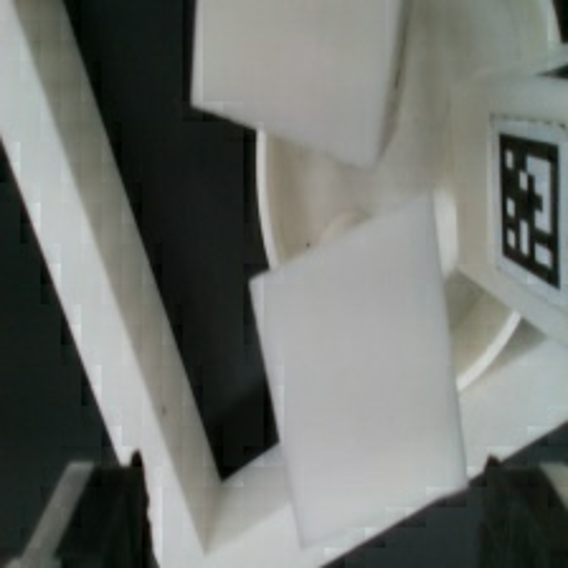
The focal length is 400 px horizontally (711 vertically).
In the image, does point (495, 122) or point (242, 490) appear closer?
point (495, 122)

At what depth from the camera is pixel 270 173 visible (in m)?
0.141

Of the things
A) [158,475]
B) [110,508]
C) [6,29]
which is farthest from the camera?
[158,475]

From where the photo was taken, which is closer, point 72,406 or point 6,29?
point 6,29

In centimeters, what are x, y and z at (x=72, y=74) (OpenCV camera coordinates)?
(-8.4, -4.5, 15.6)

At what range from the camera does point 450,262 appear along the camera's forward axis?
0.159 meters

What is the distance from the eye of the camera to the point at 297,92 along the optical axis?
0.233 feet

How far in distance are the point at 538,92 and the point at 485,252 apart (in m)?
0.035

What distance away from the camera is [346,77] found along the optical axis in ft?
0.230

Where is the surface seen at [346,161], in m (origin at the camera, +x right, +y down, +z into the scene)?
(0.011, -0.012, 0.073)

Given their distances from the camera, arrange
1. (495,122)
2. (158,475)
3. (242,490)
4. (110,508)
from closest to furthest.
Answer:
1. (110,508)
2. (495,122)
3. (158,475)
4. (242,490)

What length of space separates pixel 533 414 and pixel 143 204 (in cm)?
16.1

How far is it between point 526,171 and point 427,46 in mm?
57

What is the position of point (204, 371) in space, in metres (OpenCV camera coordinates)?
(-0.039, 0.024, 0.187)

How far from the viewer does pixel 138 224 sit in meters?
0.176

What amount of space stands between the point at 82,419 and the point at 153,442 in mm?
61

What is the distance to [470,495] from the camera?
187 millimetres

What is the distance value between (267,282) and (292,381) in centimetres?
1.2

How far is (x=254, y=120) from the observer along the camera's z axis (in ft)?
0.237

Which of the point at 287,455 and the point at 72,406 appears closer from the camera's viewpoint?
the point at 287,455

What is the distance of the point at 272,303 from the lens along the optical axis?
0.249 ft

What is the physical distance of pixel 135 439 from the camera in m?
0.159

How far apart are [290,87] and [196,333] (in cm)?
12.5
